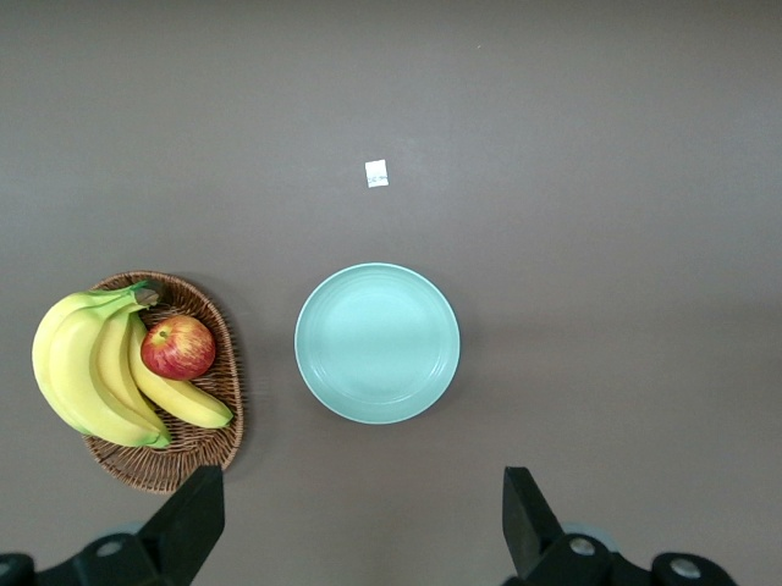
After a left-right flip of the image, is the small white label at <375, 167> to the right or left of the red-yellow apple at <177, 348>?
Left.

Which of the red-yellow apple at <177, 348> or the small white label at <375, 167> does not have the other one to its left, from the camera's view?
The red-yellow apple.

Would a computed width ratio of the mint-green plate at <375, 326> over the red-yellow apple at <177, 348> below one be a mistake?
Yes.

